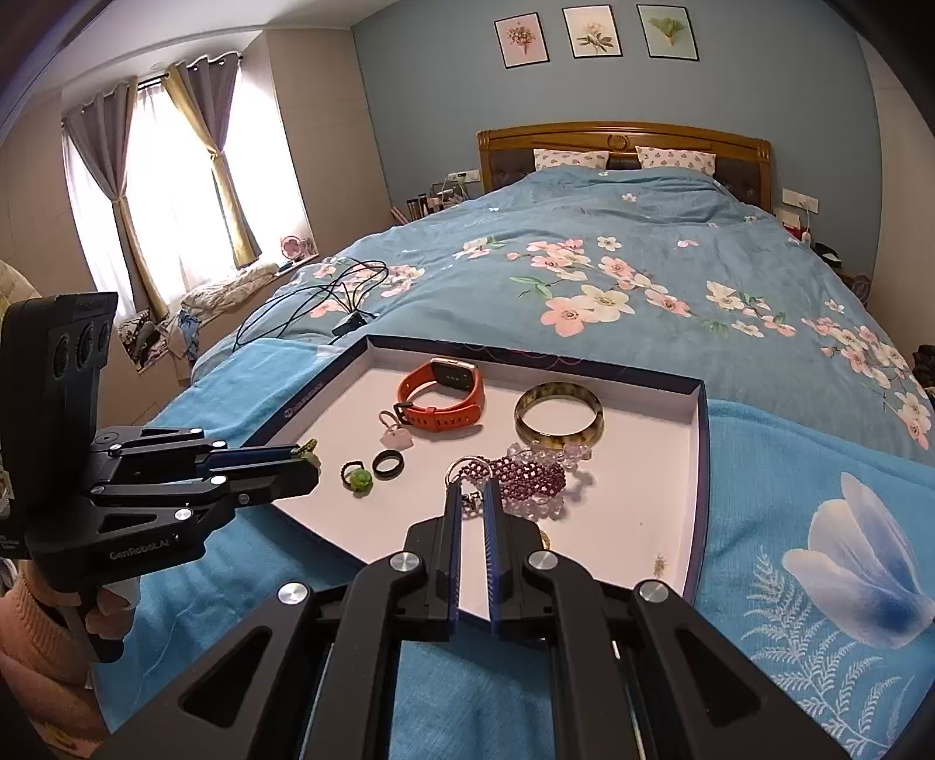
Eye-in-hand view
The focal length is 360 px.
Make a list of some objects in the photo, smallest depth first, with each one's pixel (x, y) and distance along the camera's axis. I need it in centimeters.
1. white shallow box: [636, 511]; 18.1 cm
2. purple beaded bracelet: [532, 480]; 19.4 cm
3. tortoiseshell bangle: [590, 435]; 22.2 cm
4. green bead hair tie: [355, 477]; 22.3 cm
5. pink heart pendant: [400, 439]; 24.9 cm
6. orange smartwatch: [450, 373]; 28.5 cm
7. black cable: [349, 301]; 80.4 cm
8. patterned pillow: [705, 162]; 120.0 cm
9. wooden headboard bed: [658, 138]; 133.5 cm
10. patterned pillow: [544, 158]; 166.1 cm

